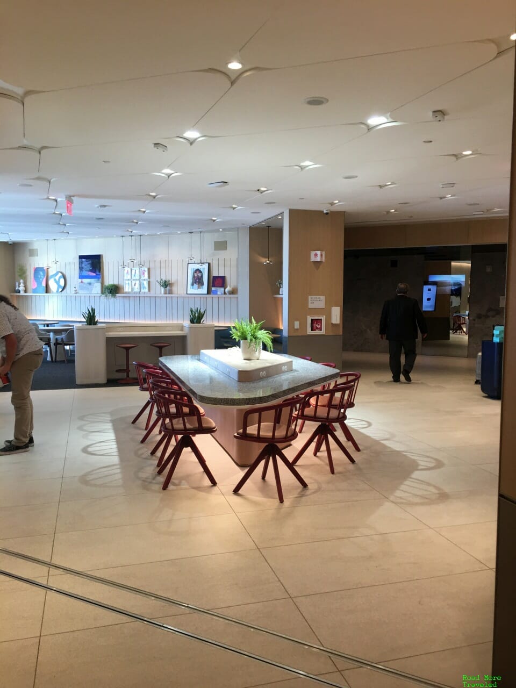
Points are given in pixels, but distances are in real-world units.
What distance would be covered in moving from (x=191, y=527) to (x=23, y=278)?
50.1 feet

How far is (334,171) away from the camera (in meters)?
6.79

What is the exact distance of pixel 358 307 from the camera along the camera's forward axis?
15.0 meters

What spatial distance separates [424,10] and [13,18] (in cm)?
229

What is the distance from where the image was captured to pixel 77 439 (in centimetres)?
607

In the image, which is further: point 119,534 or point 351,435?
point 351,435

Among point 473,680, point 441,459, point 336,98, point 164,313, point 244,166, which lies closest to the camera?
point 473,680

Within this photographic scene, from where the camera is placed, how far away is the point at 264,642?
8.25 ft

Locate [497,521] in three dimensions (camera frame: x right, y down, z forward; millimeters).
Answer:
(917, 678, 2020)

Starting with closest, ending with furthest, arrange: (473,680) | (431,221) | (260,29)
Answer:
(473,680), (260,29), (431,221)

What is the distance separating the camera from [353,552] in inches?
135

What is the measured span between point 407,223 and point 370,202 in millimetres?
3605

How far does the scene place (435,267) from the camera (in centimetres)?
1398

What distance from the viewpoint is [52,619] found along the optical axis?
8.81 ft

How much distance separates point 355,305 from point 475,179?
772 cm

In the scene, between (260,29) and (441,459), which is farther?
(441,459)

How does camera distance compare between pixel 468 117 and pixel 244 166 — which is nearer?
pixel 468 117

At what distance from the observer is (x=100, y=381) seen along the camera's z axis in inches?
391

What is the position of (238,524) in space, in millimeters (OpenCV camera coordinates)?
(-138, 1305, 3814)

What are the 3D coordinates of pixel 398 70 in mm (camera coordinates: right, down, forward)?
(990, -1929, 3725)

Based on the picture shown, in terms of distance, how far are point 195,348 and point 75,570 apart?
775 centimetres

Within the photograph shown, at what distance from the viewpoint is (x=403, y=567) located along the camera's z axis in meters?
3.22

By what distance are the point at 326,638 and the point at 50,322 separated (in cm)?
1488
